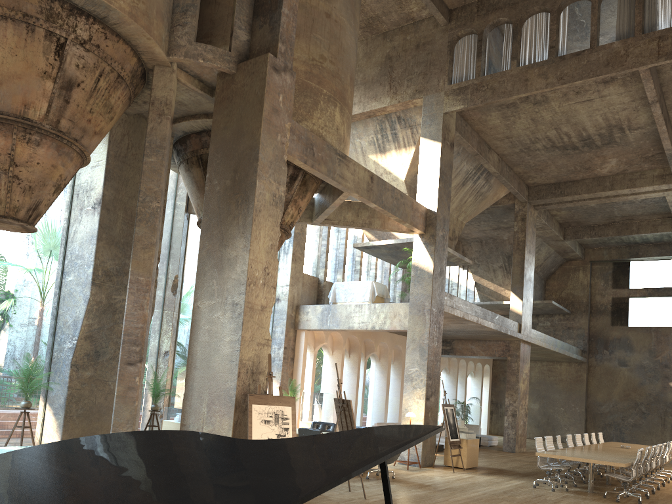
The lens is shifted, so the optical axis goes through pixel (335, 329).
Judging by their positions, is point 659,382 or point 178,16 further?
point 659,382

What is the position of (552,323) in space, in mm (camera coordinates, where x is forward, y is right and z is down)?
(28385, 10675, -334)

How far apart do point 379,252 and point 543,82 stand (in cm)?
713

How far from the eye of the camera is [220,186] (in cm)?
865

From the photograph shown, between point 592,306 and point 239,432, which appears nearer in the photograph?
point 239,432

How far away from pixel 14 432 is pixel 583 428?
3294 centimetres

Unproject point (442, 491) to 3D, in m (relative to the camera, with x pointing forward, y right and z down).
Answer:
(10.41, 1.93, 2.92)

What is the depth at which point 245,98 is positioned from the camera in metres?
8.57

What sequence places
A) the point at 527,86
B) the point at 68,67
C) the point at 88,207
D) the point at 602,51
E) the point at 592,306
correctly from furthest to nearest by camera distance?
the point at 592,306 → the point at 527,86 → the point at 602,51 → the point at 88,207 → the point at 68,67

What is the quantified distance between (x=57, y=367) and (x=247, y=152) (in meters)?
5.22

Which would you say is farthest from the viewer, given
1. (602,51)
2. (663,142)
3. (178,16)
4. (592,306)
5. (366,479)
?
(592,306)

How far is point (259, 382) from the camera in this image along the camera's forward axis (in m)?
8.28

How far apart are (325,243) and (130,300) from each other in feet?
33.7

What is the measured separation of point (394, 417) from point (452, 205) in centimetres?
790

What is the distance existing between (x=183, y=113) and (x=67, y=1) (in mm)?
3187

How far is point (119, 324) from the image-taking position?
34.5 ft

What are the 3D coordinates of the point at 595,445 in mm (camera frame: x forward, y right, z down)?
(15139, 6813, 3026)

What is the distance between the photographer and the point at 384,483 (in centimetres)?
158

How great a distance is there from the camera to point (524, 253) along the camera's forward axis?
20.3 meters

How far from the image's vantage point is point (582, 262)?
2794cm

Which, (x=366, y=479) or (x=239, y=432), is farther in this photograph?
(x=366, y=479)

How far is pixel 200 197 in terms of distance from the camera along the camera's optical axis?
11.5 meters

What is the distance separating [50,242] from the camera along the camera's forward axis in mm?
41387
